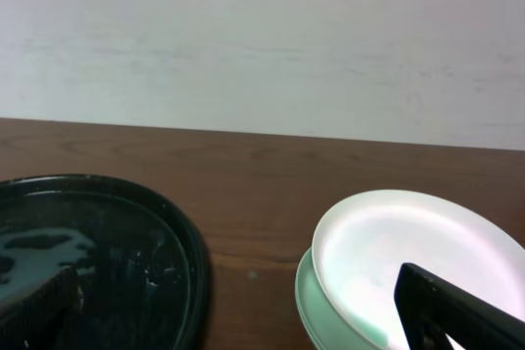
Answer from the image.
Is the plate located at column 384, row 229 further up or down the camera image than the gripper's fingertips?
up

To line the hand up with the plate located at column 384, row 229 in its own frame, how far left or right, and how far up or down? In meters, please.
right by 0.153 meters / down by 0.112 meters

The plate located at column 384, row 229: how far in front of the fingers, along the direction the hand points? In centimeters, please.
19.9 centimeters

